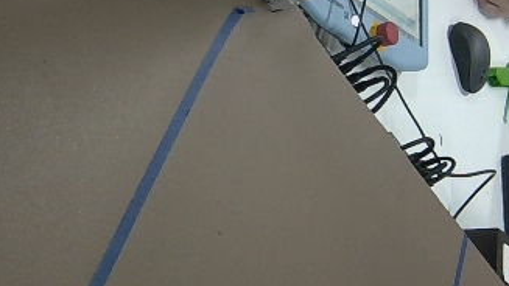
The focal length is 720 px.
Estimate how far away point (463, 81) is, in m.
1.082
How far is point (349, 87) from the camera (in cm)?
66.5
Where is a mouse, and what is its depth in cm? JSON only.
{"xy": [469, 42], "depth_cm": 106.8}
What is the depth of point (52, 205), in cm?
41.3
